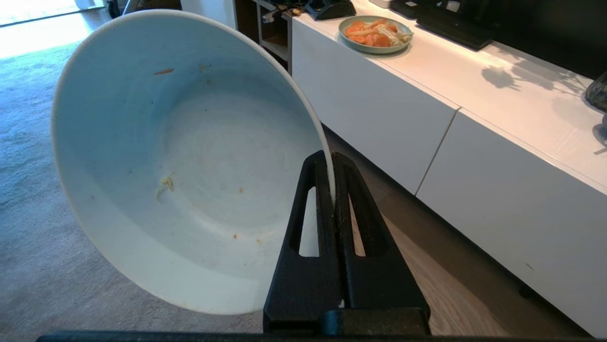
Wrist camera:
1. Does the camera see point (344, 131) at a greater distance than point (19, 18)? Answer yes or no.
No
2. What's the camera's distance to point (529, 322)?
76.9 cm
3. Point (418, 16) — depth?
94.1 cm
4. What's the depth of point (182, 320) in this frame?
73.5 cm
